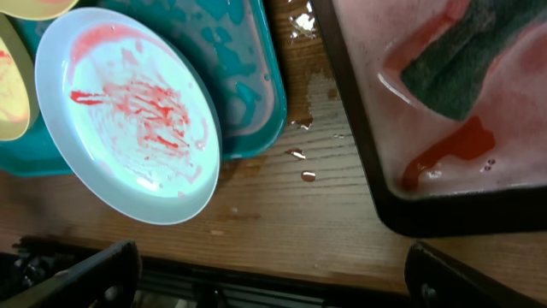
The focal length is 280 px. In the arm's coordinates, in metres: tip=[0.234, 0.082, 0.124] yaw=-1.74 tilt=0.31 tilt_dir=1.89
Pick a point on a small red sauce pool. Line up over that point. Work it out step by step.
Small red sauce pool: at (449, 150)
Where the gripper would land: (322, 106)
Gap right in the image ~ 0.087 m
Gap up in the image ~ -0.017 m
Image right, in the arm's axes = (cos(yaw), sin(yaw)) = (cos(-1.74), sin(-1.74)) = (-0.168, -0.986)
Image up, in the arm's axes = (-sin(yaw), cos(yaw)) = (0.986, -0.168)
Move = gap right * image right + gap up * image up = 0.087 * (-0.168, -0.986) + (-0.017) * (0.986, -0.168) = (-0.031, -0.083) m
New position = tip + move = (0.234, 0.082) + (-0.031, -0.083) = (0.203, -0.001) m
Distance to move = sqrt((-0.031)**2 + (-0.083)**2) = 0.089 m
Already lined up (within 0.02 m)? 0.089 >= 0.02, so no
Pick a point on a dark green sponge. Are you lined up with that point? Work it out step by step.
Dark green sponge: at (462, 59)
Where the gripper would land: (322, 106)
Gap right in the image ~ 0.069 m
Gap up in the image ~ 0.046 m
Image right, in the arm's axes = (cos(yaw), sin(yaw)) = (cos(-1.74), sin(-1.74)) = (-0.168, -0.986)
Image up, in the arm's axes = (-sin(yaw), cos(yaw)) = (0.986, -0.168)
Move = gap right * image right + gap up * image up = 0.069 * (-0.168, -0.986) + 0.046 * (0.986, -0.168) = (0.034, -0.076) m
New position = tip + move = (0.234, 0.082) + (0.034, -0.076) = (0.268, 0.006) m
Distance to move = sqrt(0.034**2 + (-0.076)**2) = 0.083 m
Lined up (within 0.02 m)? 0.083 >= 0.02, so no
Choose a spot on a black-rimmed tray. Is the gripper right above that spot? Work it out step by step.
Black-rimmed tray: at (479, 213)
Where the gripper would land: (322, 106)
Gap right in the image ~ 0.112 m
Gap up in the image ~ -0.051 m
Image right, in the arm's axes = (cos(yaw), sin(yaw)) = (cos(-1.74), sin(-1.74)) = (-0.168, -0.986)
Image up, in the arm's axes = (-sin(yaw), cos(yaw)) = (0.986, -0.168)
Move = gap right * image right + gap up * image up = 0.112 * (-0.168, -0.986) + (-0.051) * (0.986, -0.168) = (-0.069, -0.102) m
New position = tip + move = (0.234, 0.082) + (-0.069, -0.102) = (0.165, -0.020) m
Distance to move = sqrt((-0.069)**2 + (-0.102)**2) = 0.123 m
Lined up (within 0.02 m)? 0.123 >= 0.02, so no
